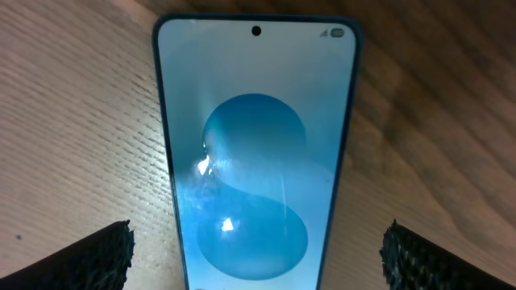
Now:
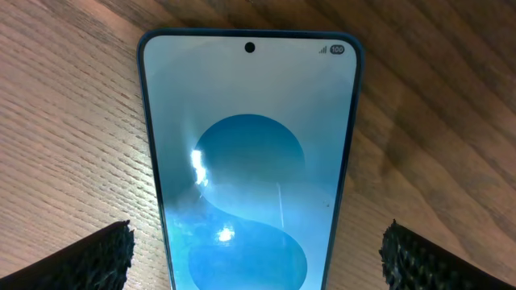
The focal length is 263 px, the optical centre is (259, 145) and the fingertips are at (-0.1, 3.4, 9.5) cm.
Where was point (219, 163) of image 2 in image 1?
[228, 140]
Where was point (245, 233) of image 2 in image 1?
[251, 208]
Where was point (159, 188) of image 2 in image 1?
[171, 163]
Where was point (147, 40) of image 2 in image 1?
[161, 24]
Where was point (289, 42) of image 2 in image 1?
[292, 25]
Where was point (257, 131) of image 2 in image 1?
[263, 110]
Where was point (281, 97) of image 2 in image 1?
[285, 77]
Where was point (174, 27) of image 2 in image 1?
[186, 12]
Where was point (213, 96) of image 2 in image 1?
[222, 76]
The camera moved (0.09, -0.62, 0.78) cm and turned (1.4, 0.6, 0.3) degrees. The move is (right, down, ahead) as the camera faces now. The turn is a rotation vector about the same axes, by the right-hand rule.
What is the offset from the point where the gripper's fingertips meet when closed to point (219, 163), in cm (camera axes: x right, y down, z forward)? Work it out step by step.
In image 1: (228, 140)
Lens distortion: small
Without the rotation = (228, 140) rotated by (-1.4, -0.6, -0.3) degrees = (225, 147)
Parallax in y = 147 - 163 = -16 px
Pixels from centre = 147 - 145 = 2 px
Depth = (focal length · move down - pixels from centre · move ahead) / parallax = (263 · (-0.62) - 2 · 0.78) / (-16) = (-163.06 - 1.56) / (-16) = -164.62 / (-16) = 10.3 cm
Right of the camera = (x - centre x) · depth / focal length = (219 - 259) · 10.3 / 263 = -1.6 cm
Down from the camera = (y - centre y) · depth / focal length = (163 - 145) · 10.3 / 263 = 0.7 cm
From the fingertips = (right, down, depth) - fingertips = (-1.6, 0.7, 10.3) - (-0.1, 3.4, 9.5) = (-1.5, -2.7, 0.8) cm
Is that point where the fingertips would close? no
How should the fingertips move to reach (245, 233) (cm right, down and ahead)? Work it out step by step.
In image 1: (251, 208)
Lens distortion: small
Without the rotation = (251, 208) rotated by (-1.4, -0.6, -0.3) degrees = (249, 215)
Parallax in y = 215 - 233 = -18 px
Pixels from centre = 215 - 145 = 70 px
Depth = (focal length · move down - pixels from centre · move ahead) / parallax = (263 · (-0.62) - 70 · 0.78) / (-18) = (-163.06 - 54.6) / (-18) = -217.66 / (-18) = 12.1 cm
Right of the camera = (x - centre x) · depth / focal length = (245 - 259) · 12.1 / 263 = -0.6 cm
Down from the camera = (y - centre y) · depth / focal length = (233 - 145) · 12.1 / 263 = 4.0 cm
From the fingertips = (right, down, depth) - fingertips = (-0.6, 4.0, 12.1) - (-0.1, 3.4, 9.5) = (-0.5, 0.6, 2.6) cm
Is that point where the fingertips would close? no
